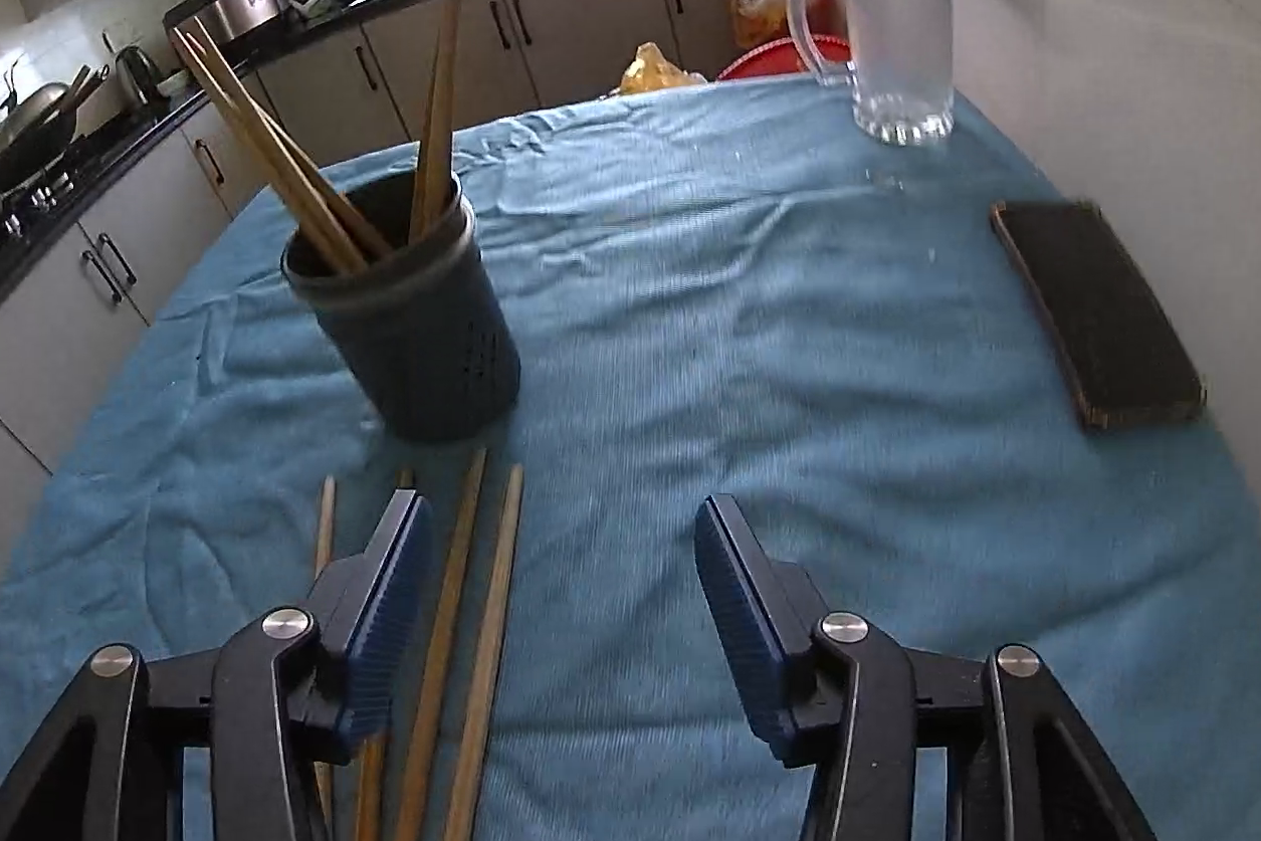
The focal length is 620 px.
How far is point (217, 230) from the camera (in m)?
1.303
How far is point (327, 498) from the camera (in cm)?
27.0
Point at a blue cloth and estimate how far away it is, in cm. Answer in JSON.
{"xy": [781, 309], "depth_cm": 28.7}
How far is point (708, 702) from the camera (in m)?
0.168
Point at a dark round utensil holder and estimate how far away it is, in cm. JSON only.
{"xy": [418, 324], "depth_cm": 23.5}
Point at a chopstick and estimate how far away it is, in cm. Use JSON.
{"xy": [490, 645], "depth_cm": 19.8}
